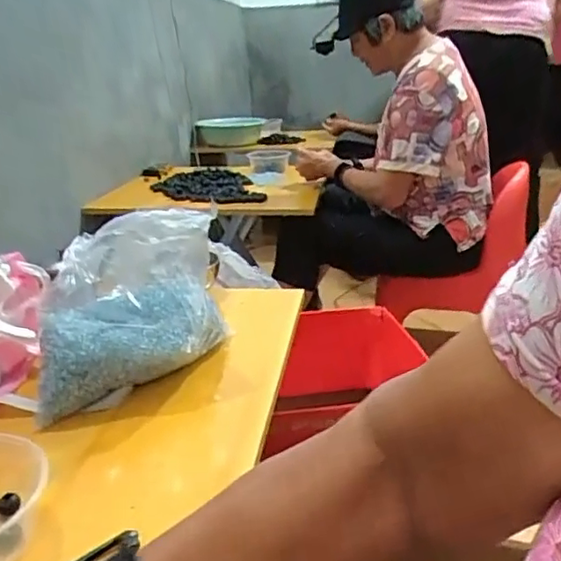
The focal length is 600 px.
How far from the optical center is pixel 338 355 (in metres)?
1.224

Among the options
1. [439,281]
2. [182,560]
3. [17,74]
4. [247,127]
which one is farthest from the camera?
[247,127]

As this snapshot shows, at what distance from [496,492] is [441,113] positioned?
1.213 meters

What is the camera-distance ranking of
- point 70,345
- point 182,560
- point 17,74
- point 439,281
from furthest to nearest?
point 439,281
point 17,74
point 70,345
point 182,560

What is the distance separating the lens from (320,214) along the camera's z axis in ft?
4.918

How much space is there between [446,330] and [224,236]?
0.814 m

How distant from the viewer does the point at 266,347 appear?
95.3cm

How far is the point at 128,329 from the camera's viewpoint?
0.623 meters

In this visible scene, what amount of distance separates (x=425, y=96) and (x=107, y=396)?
1020 millimetres

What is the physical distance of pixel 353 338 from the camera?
1.225m

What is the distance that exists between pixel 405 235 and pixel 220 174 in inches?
22.13

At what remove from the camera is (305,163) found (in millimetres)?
1565

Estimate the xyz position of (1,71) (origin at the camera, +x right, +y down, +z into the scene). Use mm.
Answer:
(-556, -416, 1186)

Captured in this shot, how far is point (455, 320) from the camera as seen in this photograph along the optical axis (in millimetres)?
1994

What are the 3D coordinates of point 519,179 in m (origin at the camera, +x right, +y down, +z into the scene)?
(0.608, -0.257, 1.518)

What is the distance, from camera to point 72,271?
0.598 meters

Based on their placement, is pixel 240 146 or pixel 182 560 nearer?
pixel 182 560

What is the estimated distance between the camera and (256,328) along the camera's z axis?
0.943 m

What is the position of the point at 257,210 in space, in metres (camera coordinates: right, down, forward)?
(-0.057, -0.171, 1.456)

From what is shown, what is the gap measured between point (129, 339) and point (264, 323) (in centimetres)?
35.1

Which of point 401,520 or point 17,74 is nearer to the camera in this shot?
point 401,520

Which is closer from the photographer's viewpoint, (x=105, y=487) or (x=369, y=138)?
(x=105, y=487)

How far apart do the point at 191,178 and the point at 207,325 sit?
1067mm
